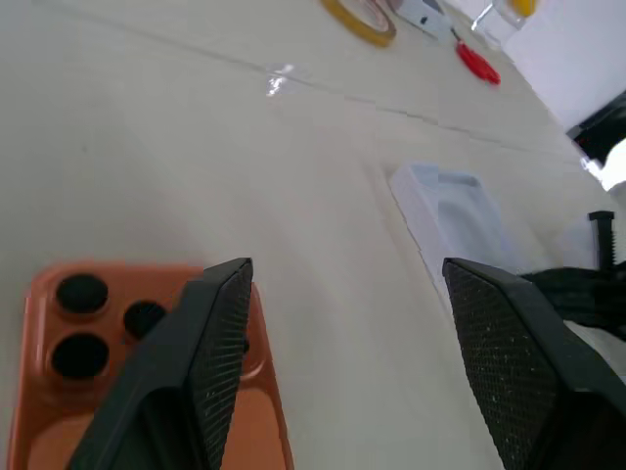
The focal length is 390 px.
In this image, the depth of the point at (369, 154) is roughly 28.3 centimetres.
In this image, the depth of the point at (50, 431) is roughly 9.3 centimetres.
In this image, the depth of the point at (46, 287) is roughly 10.9 centimetres.
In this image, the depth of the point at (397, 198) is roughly 26.8 centimetres.
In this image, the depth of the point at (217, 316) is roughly 7.3 centimetres.
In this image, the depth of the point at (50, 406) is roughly 9.6 centimetres.
